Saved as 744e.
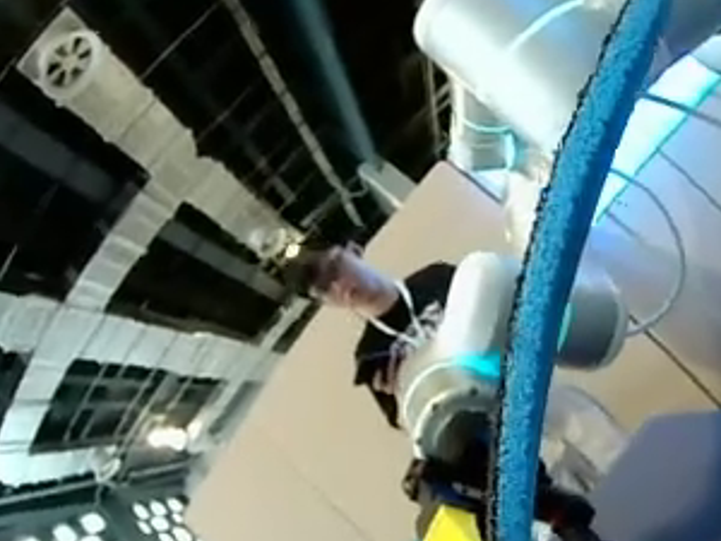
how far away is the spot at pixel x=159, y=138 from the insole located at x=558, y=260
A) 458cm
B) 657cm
A
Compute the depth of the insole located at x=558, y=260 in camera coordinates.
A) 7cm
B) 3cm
A
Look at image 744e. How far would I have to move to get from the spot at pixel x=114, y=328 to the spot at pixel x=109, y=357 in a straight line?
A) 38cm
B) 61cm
A
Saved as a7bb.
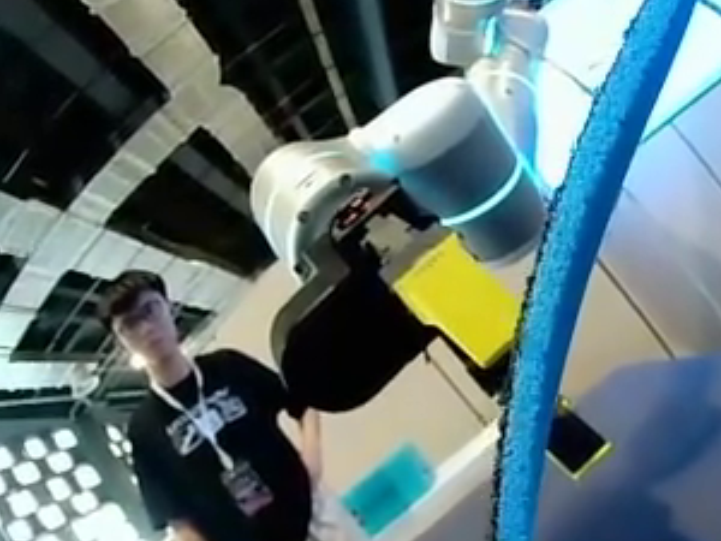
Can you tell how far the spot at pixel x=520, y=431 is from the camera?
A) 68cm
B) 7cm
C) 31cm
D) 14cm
B
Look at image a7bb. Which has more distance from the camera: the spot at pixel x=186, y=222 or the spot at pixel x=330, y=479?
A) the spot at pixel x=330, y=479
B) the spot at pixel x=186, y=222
B
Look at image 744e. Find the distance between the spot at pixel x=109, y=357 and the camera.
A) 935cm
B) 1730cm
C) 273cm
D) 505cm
D
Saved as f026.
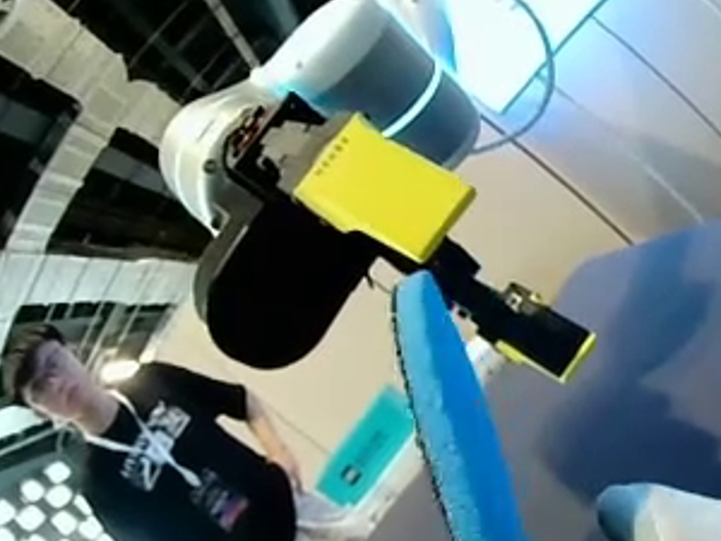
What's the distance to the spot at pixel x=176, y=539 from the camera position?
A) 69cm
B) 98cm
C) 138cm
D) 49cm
B
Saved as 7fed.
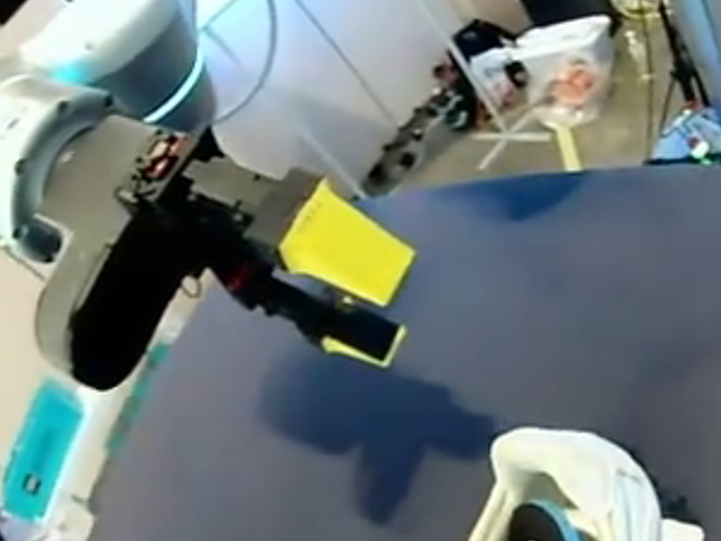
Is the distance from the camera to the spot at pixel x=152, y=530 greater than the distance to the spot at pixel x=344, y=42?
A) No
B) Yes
A
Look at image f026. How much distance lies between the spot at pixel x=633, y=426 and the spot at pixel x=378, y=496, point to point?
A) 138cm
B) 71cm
A
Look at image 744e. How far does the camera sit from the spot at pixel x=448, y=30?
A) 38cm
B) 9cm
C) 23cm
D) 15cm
A
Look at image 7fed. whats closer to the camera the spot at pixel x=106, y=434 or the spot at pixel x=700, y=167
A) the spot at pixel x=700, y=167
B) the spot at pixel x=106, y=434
A
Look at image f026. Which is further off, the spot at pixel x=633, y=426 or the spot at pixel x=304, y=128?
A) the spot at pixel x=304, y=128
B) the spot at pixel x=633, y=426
B
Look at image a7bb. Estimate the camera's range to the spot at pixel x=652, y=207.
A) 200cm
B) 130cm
A
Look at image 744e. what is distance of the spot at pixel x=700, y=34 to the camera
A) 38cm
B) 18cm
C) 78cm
A
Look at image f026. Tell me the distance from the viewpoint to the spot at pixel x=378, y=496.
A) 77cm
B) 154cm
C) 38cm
B
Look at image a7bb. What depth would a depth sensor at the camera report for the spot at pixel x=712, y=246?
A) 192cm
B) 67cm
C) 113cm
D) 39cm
A
